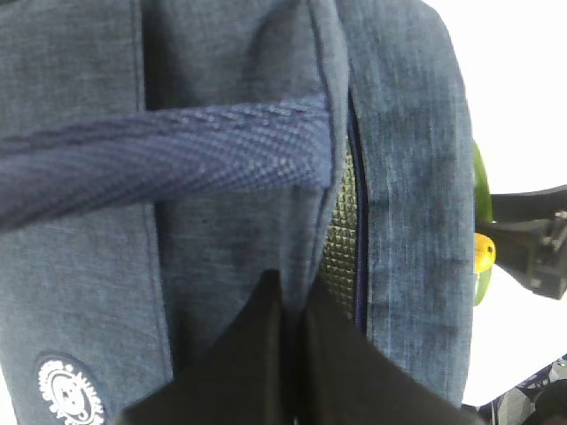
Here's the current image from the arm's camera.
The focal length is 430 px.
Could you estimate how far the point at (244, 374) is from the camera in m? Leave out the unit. 0.069
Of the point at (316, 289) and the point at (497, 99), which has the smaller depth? point at (316, 289)
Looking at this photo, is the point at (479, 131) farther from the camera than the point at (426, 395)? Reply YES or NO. YES.
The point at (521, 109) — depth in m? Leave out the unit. 0.448
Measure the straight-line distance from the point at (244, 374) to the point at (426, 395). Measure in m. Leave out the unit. 0.028
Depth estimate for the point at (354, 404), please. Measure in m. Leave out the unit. 0.060
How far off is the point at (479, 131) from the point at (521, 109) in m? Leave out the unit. 0.060
